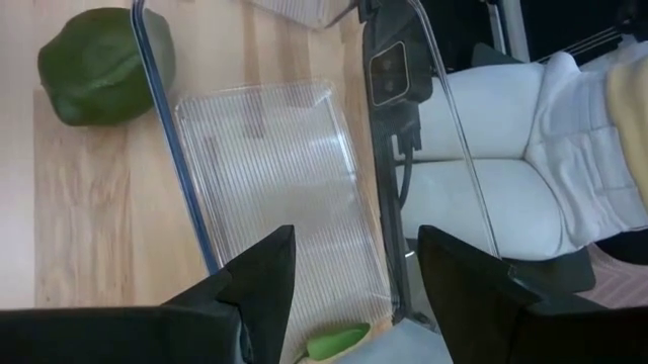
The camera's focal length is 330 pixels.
am i left of the round green vegetable at column 91, row 69
(yes/no) -> no
please estimate depth for the round green vegetable at column 91, row 69
Give it in mm. Tell me briefly. -> 165 millimetres.
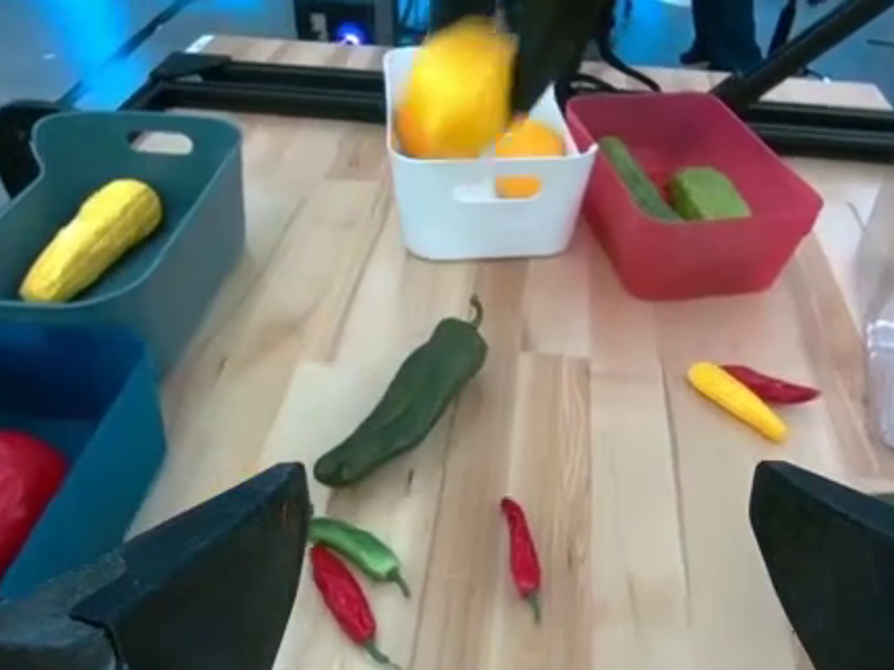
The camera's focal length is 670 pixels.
am i left of the yellow fruit at column 451, row 117
(yes/no) -> no
please estimate depth for the red chili at column 334, row 581
Give it in mm. Tell me briefly. -> 296 millimetres.
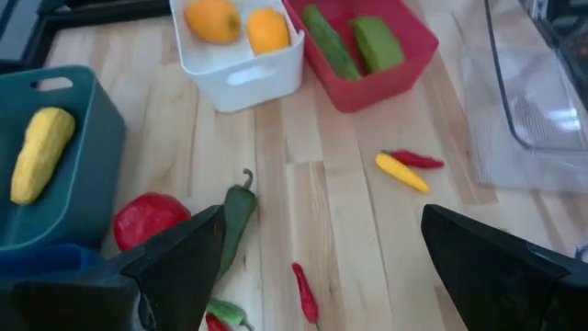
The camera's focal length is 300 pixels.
am i left of the white bin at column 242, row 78
(yes/no) -> no
please estimate depth for the red pepper at column 413, row 160
Give it in mm. Tell me briefly. -> 328 millimetres.
